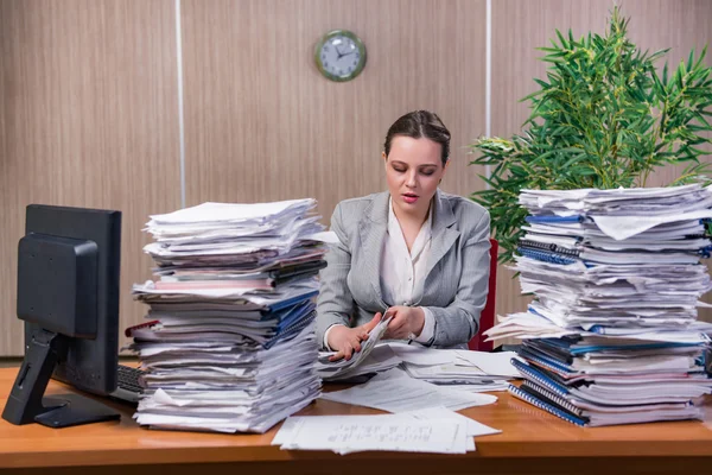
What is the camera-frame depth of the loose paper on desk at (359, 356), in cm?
177.3
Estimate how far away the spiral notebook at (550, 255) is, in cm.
158.5
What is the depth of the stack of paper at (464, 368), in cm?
185.0
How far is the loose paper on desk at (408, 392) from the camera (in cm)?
164.3
